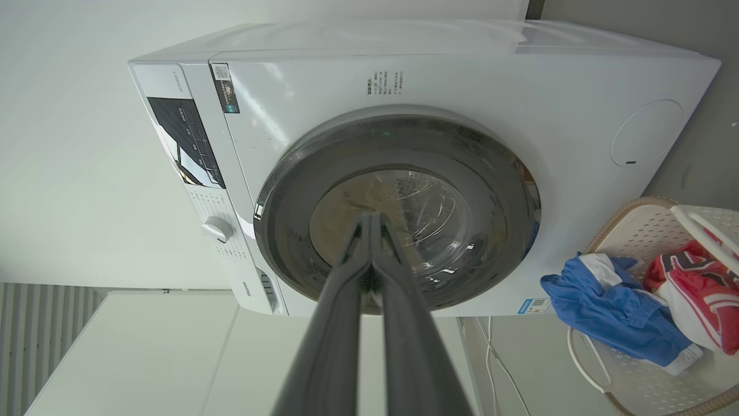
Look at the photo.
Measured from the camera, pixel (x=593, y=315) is 48cm away.
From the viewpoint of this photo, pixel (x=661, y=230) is 42cm away.
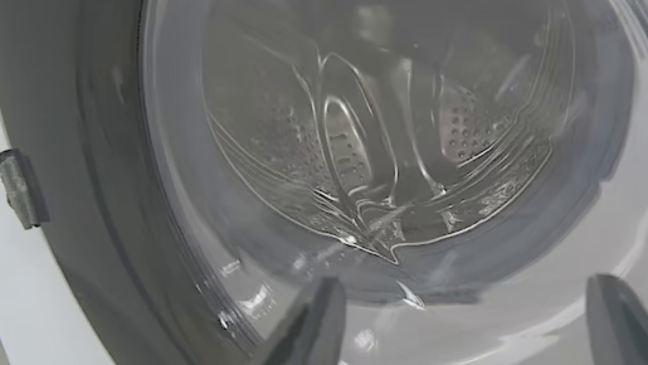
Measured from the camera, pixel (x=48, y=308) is 49cm away.
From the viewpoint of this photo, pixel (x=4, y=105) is 41cm away.
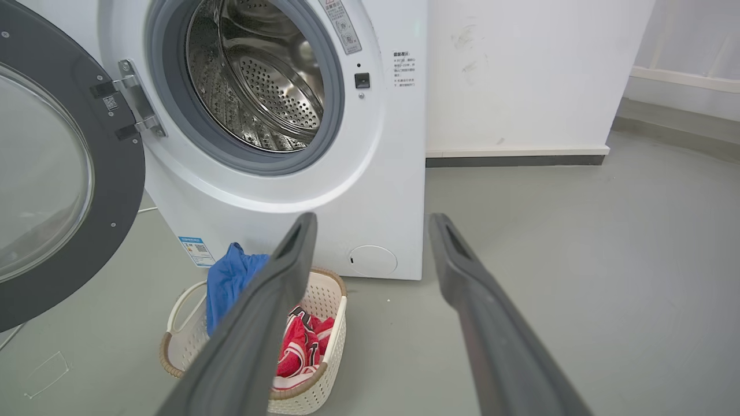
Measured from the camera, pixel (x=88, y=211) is 45cm away.
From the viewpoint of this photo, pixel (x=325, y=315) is 63cm away.
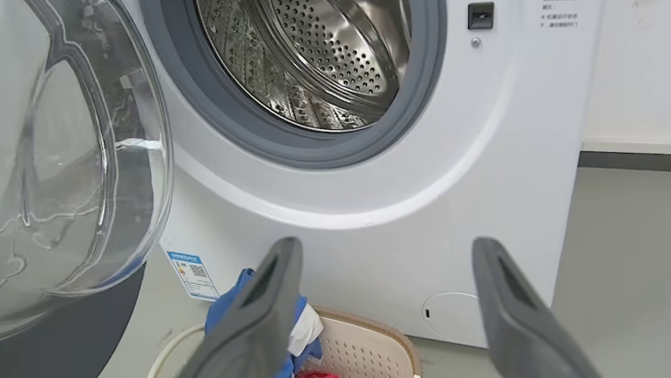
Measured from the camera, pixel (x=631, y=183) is 92cm away.
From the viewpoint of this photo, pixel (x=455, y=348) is 65cm away.
